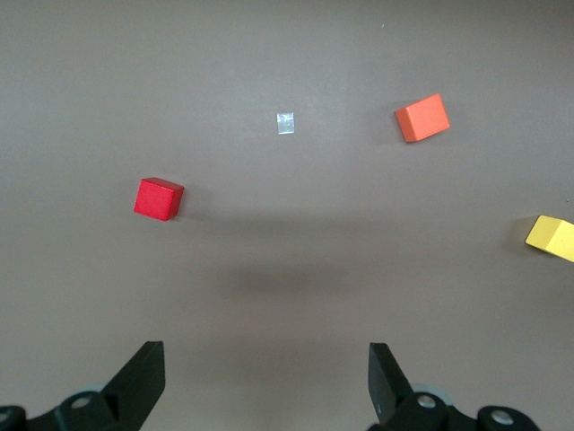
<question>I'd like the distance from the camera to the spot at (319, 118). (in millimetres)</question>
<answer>519 mm</answer>
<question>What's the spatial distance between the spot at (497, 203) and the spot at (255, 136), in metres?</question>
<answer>0.392 m</answer>
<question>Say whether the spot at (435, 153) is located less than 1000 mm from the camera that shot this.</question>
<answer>yes</answer>
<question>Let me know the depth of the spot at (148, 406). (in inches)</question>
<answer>5.2 in</answer>
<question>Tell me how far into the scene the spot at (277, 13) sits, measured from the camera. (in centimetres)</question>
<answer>49.3 cm</answer>
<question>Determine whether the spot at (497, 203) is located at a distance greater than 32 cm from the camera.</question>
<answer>yes</answer>
